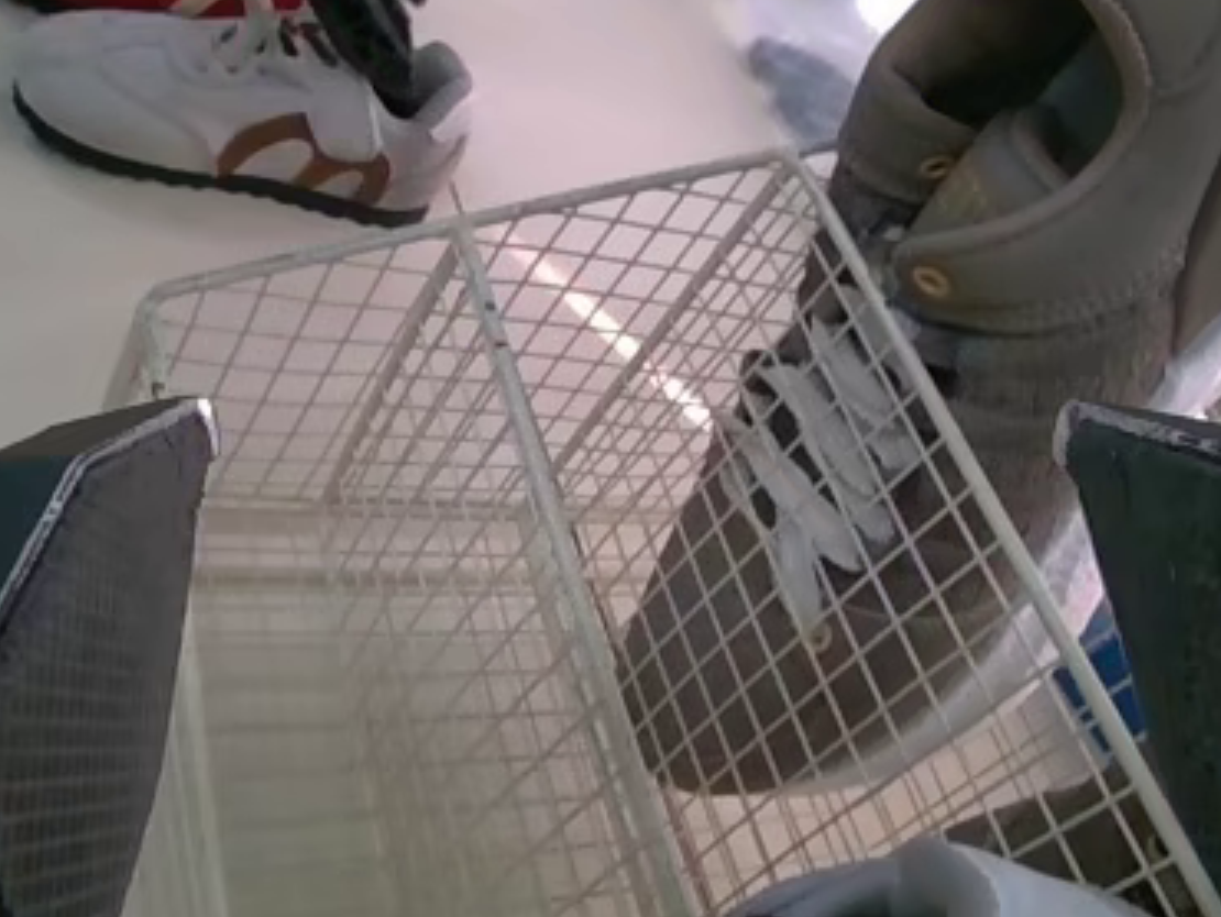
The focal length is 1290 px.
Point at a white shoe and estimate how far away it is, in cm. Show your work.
Pixel: (245, 103)
Edges: (26, 40), (467, 127)
Size in the image = √((467 - 26)² + (127 - 40)²) = 449 px
Physical size ≈ 15.5 cm
Distance = focal length × physical size / size in the image = 1290 × 15.5 / 449 = 44.5 cm
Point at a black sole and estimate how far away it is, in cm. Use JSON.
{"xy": [47, 136], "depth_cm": 44.6}
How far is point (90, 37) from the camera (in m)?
0.442
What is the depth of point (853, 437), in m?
0.294
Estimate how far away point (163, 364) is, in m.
0.277
